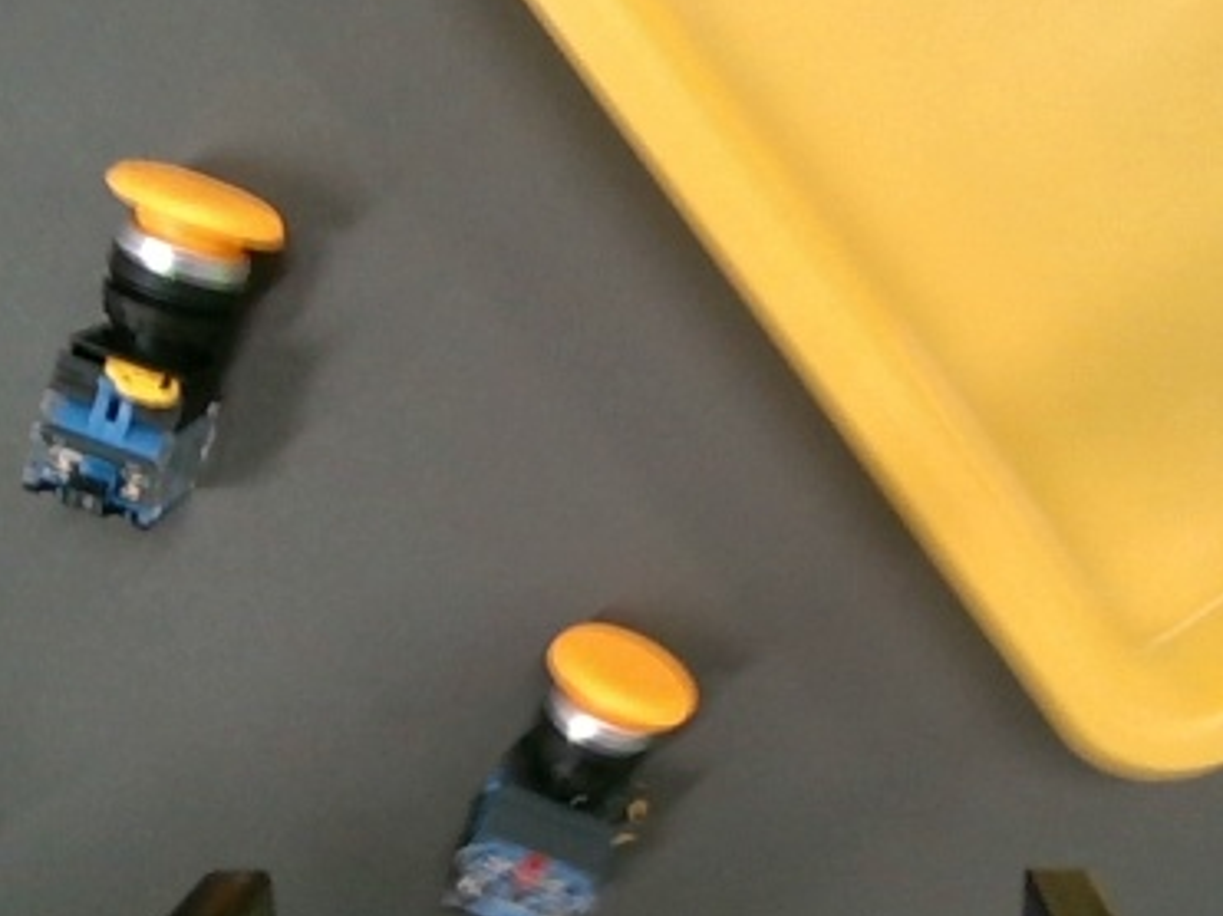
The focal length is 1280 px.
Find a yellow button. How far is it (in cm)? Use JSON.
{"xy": [621, 677], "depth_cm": 31.9}
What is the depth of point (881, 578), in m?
0.34
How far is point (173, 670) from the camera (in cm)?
33.4
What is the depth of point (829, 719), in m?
0.35
